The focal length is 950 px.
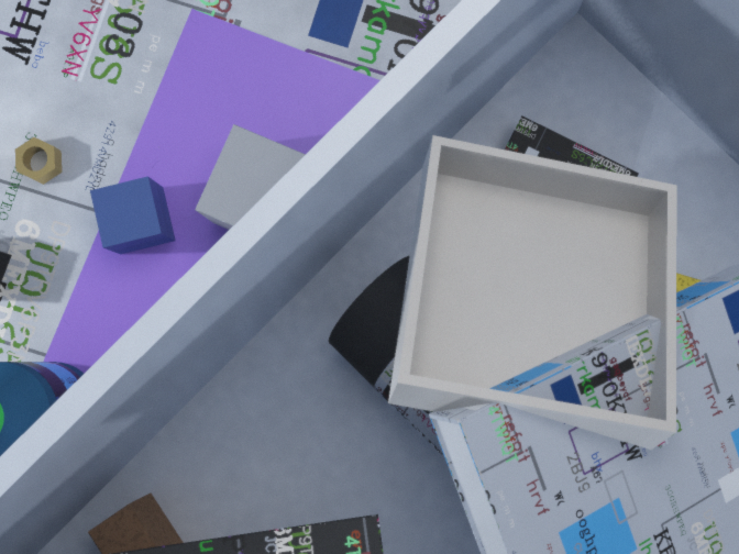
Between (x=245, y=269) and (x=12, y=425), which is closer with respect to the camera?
(x=245, y=269)

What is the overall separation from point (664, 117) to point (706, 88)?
5.5 cm

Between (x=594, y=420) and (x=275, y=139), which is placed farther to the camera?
(x=275, y=139)

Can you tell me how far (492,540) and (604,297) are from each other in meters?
0.127

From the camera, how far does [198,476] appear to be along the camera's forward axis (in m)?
0.628

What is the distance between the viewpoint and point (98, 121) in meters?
0.655

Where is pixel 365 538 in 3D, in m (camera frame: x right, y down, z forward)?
(-0.002, 0.119, 0.433)

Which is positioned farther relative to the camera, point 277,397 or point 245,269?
point 277,397

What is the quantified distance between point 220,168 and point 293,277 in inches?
3.25

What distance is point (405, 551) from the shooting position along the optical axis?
619mm

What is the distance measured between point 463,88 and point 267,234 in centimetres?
16.5

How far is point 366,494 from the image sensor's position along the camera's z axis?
0.623 meters

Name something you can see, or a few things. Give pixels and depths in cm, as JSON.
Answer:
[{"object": "nut", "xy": [28, 154], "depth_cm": 64.7}, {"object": "cube", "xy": [132, 215], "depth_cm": 61.0}, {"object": "tray", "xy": [532, 281], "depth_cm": 45.4}, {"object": "book", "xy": [681, 489], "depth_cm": 43.2}]

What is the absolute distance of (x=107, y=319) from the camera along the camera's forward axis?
25.30 inches

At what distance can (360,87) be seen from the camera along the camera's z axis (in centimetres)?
65.0

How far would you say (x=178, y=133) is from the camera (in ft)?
2.139

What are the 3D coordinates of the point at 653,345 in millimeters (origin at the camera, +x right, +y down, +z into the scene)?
(130, 31, 430)

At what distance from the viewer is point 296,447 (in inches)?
24.70
